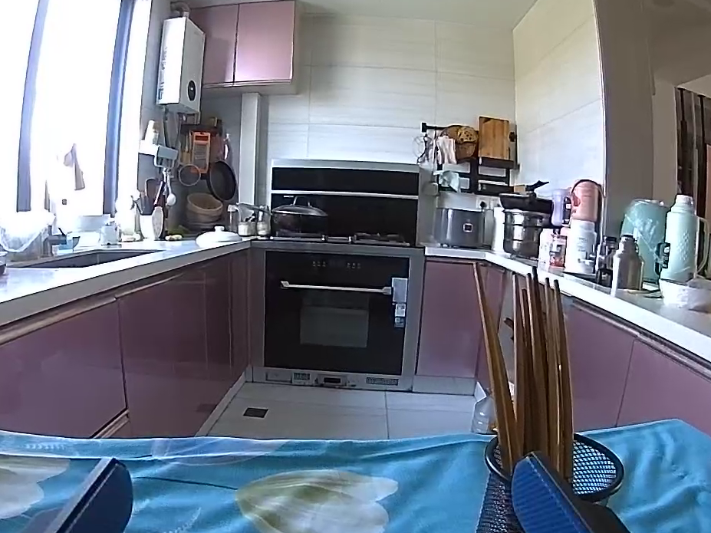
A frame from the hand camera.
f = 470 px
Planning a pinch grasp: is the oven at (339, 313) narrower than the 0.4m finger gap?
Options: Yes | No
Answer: No
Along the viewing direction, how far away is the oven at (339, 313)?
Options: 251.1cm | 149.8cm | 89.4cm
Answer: 251.1cm
